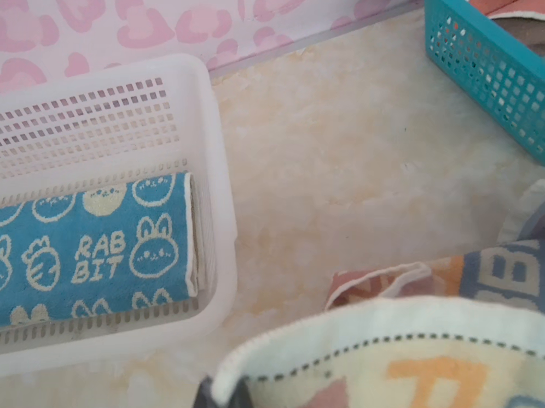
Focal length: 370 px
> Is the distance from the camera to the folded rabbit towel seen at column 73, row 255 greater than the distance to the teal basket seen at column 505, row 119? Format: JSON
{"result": false}
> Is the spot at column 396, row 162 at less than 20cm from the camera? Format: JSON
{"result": false}
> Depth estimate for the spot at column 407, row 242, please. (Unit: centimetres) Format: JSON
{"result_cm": 36.9}
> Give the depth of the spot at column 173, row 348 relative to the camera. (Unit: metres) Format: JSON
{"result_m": 0.329}
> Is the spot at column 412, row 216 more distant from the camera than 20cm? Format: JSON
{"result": true}
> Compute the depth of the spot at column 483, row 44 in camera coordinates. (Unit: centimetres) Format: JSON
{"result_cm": 37.0}
